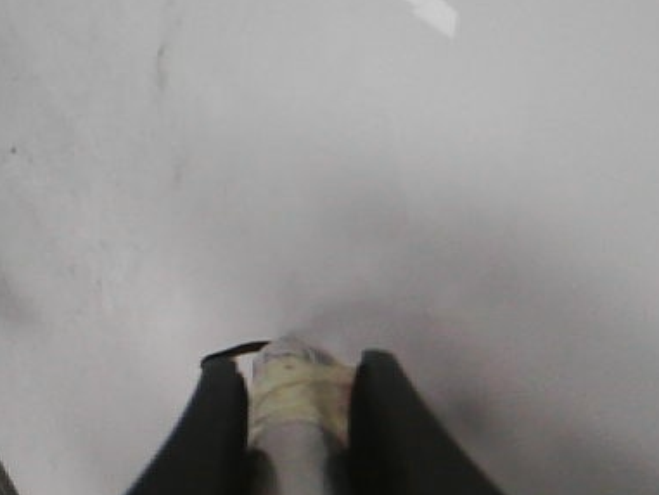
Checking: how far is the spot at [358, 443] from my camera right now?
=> Approximately 98mm.
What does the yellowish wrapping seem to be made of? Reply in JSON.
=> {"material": "tape"}
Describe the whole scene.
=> Most of the view is a plain, pale grey surface with soft shadows, a few dark smudges and a bright white patch near the top. At the bottom, two dark gripper fingers flank a rounded whitish object with a yellowish band around it. A thin black strip sticks out to the left near its tip.
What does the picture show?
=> A blurry close view of a pale grey surface, with two dark gripper fingers at the bottom on either side of a rounded, pale object with a yellowish band.
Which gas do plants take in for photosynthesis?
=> Carbon dioxide
